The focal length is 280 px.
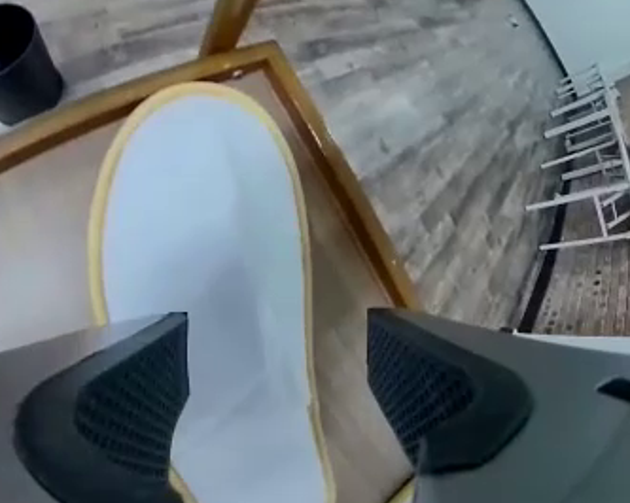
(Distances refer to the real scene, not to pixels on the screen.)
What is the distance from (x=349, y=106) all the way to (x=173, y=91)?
109.3 cm

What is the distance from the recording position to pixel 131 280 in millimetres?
105

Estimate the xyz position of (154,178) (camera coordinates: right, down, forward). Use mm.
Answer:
(-65, -27, 103)

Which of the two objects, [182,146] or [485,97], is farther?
[485,97]

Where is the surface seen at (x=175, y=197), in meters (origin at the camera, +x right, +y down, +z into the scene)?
(-0.057, -0.020, 0.107)

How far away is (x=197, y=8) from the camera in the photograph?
0.724m

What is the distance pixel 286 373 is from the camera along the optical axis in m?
0.136

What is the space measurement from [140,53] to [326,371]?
97.3cm

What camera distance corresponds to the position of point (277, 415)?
135 millimetres

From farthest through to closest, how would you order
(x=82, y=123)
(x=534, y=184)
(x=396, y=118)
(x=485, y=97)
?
(x=534, y=184)
(x=485, y=97)
(x=396, y=118)
(x=82, y=123)

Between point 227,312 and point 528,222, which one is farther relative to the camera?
point 528,222

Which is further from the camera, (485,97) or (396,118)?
(485,97)

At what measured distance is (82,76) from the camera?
0.559 metres

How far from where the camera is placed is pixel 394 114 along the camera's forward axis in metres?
1.188

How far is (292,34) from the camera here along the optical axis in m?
0.926

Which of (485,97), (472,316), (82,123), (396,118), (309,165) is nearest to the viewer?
(82,123)

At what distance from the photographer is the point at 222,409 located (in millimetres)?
124

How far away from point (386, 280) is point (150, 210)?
5.76 inches

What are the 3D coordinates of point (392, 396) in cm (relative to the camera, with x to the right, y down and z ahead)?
(2.3, 4.3, 8.4)

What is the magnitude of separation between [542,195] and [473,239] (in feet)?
4.214

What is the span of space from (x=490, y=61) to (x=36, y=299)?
290.6 cm

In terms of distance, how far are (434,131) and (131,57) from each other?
137.4cm

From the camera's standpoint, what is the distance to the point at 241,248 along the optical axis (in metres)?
0.120
